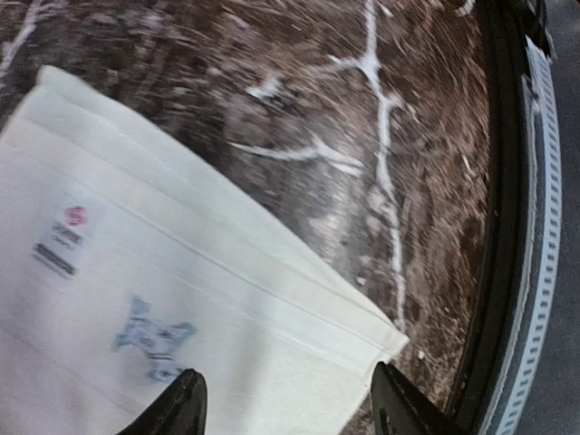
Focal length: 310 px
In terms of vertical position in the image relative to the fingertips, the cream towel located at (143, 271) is further up.
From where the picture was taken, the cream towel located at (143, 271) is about 5 inches away.
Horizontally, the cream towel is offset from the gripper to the left.
